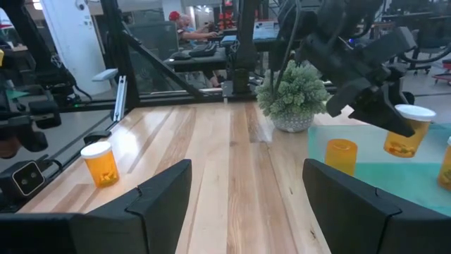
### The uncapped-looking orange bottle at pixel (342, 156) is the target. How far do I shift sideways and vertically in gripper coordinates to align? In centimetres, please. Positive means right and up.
(+14.6, -8.9)

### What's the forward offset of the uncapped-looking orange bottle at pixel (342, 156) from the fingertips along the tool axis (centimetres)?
18.0

